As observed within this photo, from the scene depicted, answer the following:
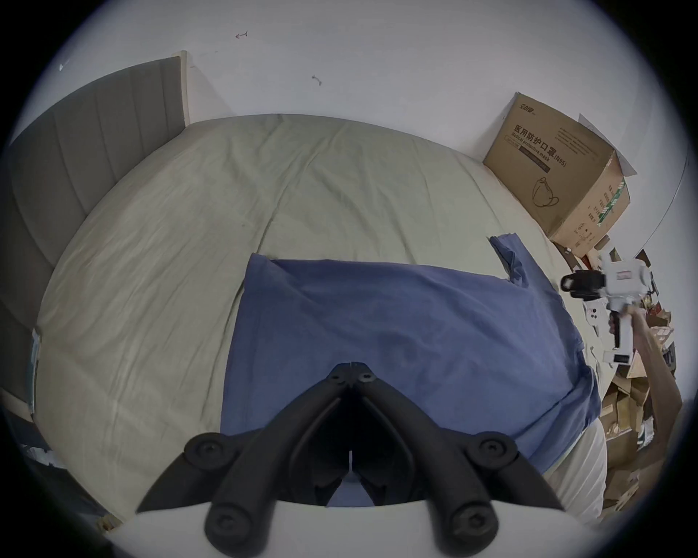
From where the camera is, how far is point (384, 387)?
0.264 feet

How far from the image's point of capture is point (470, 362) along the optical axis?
20.9cm

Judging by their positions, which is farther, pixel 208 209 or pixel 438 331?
pixel 208 209

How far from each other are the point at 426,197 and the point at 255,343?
412 millimetres

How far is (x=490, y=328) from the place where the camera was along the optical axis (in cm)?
23.9

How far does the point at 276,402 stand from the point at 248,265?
152 mm

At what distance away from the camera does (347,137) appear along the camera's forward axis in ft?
1.787

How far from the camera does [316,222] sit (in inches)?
11.27

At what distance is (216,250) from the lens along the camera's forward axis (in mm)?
227

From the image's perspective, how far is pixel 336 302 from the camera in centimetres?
22.3

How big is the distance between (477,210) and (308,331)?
0.495 meters

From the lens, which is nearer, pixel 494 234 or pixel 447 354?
pixel 447 354

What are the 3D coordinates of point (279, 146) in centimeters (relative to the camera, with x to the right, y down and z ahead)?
(-17.5, -33.5, 43.0)

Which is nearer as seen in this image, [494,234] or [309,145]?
[494,234]

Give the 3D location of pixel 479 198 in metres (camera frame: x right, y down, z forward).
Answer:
(0.380, -0.238, 0.497)

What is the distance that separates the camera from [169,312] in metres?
0.170

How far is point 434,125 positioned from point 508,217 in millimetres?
595
